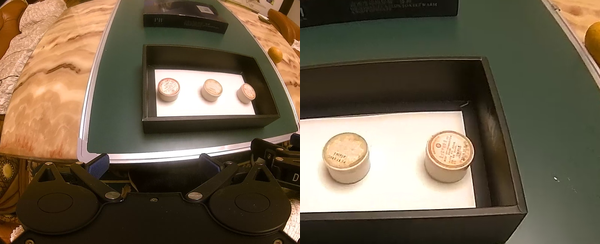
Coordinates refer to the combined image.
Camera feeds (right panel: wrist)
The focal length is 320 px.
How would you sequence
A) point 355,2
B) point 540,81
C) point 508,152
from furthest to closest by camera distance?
point 355,2
point 540,81
point 508,152

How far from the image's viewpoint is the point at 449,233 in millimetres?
221

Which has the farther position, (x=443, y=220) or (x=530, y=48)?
(x=530, y=48)

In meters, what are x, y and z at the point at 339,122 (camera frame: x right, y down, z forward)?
(-0.110, -0.002, 0.313)

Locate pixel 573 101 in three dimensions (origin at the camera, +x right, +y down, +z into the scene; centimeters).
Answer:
(14.7, -2.9, 36.9)

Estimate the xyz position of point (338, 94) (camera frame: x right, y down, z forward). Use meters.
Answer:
(-0.109, -0.030, 0.311)

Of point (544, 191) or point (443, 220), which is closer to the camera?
point (443, 220)

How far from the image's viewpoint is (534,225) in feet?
0.861

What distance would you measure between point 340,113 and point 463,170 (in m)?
0.141

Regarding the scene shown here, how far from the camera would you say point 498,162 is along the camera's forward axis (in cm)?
25.6

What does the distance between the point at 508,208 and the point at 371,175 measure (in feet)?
0.421

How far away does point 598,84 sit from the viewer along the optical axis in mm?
396

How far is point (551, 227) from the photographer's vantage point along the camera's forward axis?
26.3cm

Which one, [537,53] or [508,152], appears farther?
[537,53]

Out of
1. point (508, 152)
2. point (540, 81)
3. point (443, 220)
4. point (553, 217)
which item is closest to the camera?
point (443, 220)

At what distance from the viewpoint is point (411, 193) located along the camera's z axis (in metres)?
0.269

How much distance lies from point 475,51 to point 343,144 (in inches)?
8.51

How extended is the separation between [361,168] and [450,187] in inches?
3.06

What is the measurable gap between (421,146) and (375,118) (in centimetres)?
5.7

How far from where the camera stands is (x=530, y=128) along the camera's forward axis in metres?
0.332

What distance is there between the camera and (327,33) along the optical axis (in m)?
0.420

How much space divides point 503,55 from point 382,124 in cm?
18.6

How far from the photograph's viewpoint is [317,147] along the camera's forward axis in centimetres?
29.1
